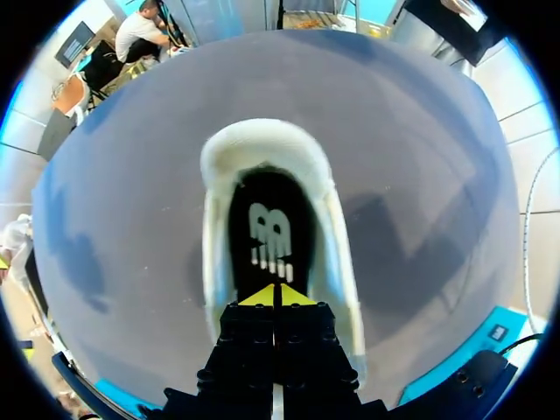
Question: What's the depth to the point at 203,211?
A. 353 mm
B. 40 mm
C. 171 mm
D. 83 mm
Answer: C. 171 mm

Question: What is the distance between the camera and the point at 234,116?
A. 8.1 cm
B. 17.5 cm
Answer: B. 17.5 cm

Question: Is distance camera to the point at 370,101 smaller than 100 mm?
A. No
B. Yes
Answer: A. No

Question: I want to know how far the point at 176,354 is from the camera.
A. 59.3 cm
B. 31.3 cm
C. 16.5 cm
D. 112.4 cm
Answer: C. 16.5 cm

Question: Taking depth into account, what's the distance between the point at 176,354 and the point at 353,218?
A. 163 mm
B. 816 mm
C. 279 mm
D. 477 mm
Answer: C. 279 mm

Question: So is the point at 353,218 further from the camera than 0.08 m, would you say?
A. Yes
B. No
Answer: A. Yes

